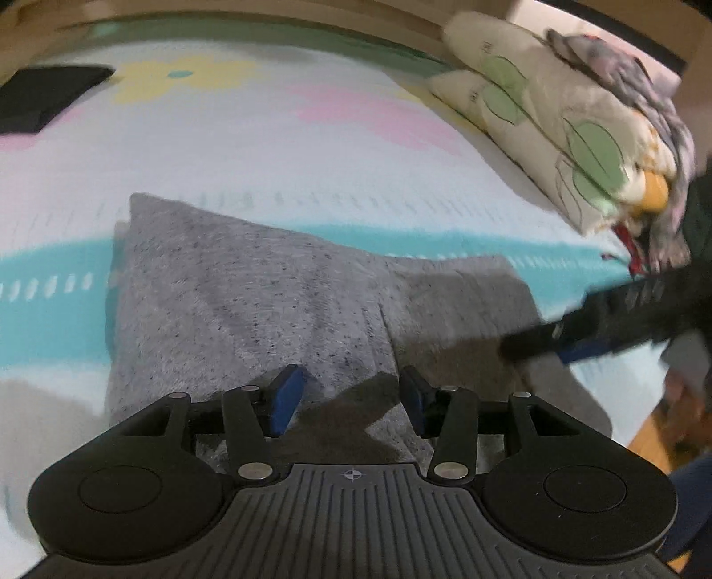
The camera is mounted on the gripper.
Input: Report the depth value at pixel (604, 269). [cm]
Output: approximately 45.5 centimetres
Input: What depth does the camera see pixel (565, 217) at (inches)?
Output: approximately 20.1 inches
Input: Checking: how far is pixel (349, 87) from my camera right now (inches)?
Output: approximately 21.5 inches
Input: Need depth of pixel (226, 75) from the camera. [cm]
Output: approximately 43.9 centimetres
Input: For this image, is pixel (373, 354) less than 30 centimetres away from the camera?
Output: yes
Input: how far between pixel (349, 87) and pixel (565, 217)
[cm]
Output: approximately 47.7 centimetres
